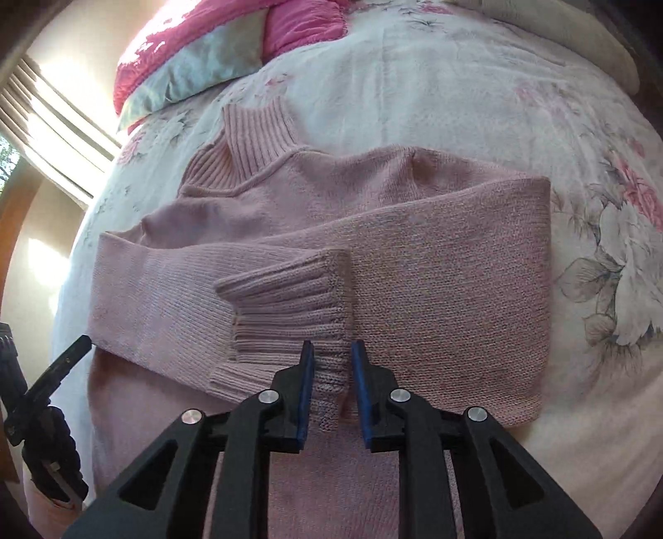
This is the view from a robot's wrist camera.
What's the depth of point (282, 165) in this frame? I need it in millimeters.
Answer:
206 millimeters
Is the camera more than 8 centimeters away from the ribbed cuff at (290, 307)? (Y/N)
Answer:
Y
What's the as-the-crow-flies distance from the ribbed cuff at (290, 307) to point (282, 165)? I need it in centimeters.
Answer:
13.7 centimeters
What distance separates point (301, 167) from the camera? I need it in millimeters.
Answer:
197 millimeters
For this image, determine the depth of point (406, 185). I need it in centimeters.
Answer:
15.7 centimeters
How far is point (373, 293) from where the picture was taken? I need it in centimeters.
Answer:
14.0 centimeters
